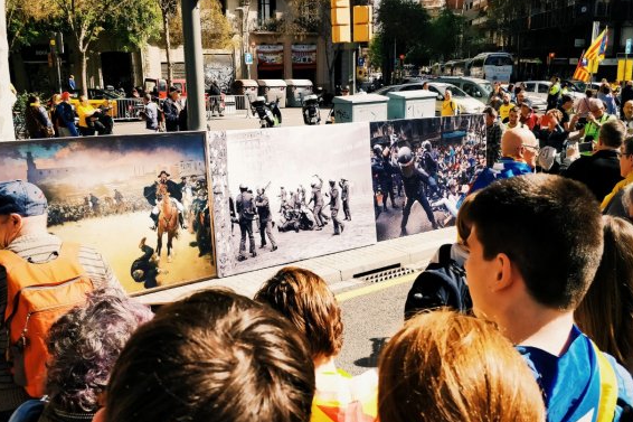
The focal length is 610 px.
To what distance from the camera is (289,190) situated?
277 inches

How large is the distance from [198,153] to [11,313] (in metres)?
3.79

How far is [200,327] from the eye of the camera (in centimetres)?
104

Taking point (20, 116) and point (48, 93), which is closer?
point (20, 116)

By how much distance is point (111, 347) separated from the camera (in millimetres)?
1911

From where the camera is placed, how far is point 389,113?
1366cm

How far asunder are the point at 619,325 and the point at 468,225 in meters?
0.63

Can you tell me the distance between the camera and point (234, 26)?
50.5m

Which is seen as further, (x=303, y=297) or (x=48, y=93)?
(x=48, y=93)

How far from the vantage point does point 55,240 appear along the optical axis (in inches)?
111

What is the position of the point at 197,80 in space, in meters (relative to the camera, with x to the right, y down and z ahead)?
(-1.40, -1.54, 7.15)

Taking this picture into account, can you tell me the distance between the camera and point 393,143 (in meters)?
8.03

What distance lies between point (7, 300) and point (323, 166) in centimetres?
501

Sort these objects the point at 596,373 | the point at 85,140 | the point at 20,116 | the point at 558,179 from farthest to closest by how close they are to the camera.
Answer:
the point at 20,116, the point at 85,140, the point at 558,179, the point at 596,373

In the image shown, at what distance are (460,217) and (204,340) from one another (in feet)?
5.85

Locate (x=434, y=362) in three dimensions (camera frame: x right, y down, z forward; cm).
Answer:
(23, 29, 118)

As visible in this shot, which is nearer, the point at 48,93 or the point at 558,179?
the point at 558,179

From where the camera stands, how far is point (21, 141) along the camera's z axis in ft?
16.4

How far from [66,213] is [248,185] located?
6.54 ft

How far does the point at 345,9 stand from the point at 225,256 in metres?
6.29

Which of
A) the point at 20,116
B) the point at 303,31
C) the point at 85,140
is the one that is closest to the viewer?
the point at 85,140

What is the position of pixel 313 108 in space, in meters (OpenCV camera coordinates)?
(-0.11, -4.06, 23.98)

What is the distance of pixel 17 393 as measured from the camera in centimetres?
276
